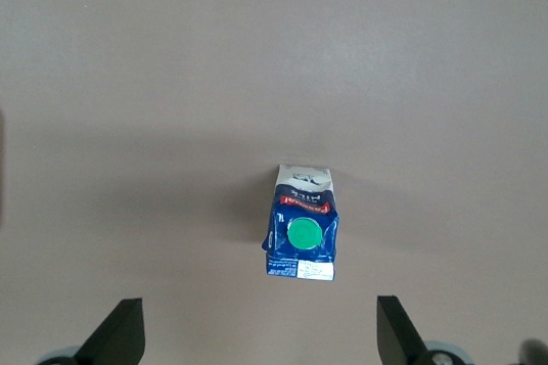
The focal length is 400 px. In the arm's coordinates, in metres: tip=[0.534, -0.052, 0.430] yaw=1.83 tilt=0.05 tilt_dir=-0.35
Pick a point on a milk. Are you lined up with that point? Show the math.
Milk: at (303, 234)
Going straight down, the gripper lands at: (284, 154)
Gap right in the image ≈ 0.023 m
Gap up in the image ≈ -0.054 m
Image right, in the arm's axes = (cos(yaw), sin(yaw)) = (cos(1.83), sin(1.83)) = (-0.256, 0.967)
Image up, in the arm's axes = (-sin(yaw), cos(yaw)) = (-0.967, -0.256)
Move = gap right * image right + gap up * image up = 0.023 * (-0.256, 0.967) + (-0.054) * (-0.967, -0.256) = (0.046, 0.036) m
Target = tip + move = (0.534, -0.052) + (0.046, 0.036) = (0.580, -0.016) m
Length of the move = sqrt(0.046^2 + 0.036^2) = 0.058 m
Lined up (within 0.02 m)? 0.058 >= 0.02, so no
